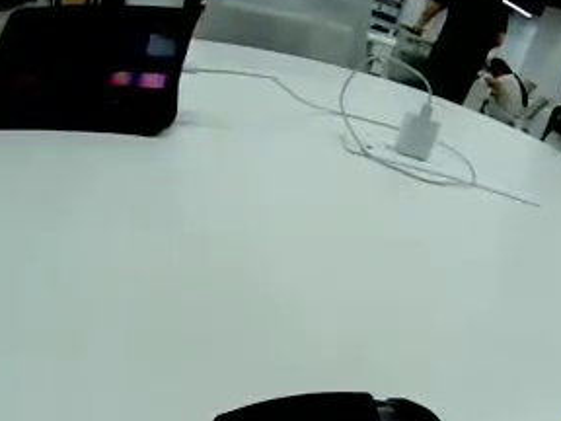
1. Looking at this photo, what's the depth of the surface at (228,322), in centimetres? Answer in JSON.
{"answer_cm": 20.9}
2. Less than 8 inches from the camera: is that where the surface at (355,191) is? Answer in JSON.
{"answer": false}
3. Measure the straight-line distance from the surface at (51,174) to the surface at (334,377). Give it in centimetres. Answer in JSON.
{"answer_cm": 27.0}
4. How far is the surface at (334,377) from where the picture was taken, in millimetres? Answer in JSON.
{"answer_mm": 191}
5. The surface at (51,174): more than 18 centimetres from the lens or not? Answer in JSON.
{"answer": true}
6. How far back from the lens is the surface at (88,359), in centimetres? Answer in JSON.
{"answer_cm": 17.1}
